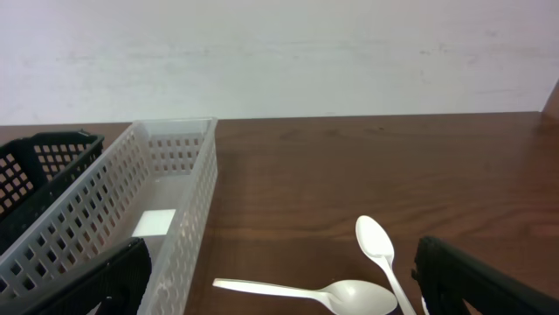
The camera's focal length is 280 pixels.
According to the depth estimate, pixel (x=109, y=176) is 338 mm from the camera.
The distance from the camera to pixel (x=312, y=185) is 406 mm.
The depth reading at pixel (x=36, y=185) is 389 mm.
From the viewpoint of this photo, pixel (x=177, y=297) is 236 mm away.
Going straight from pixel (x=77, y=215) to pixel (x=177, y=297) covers 140 mm.
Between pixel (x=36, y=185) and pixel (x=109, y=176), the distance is 144 mm.
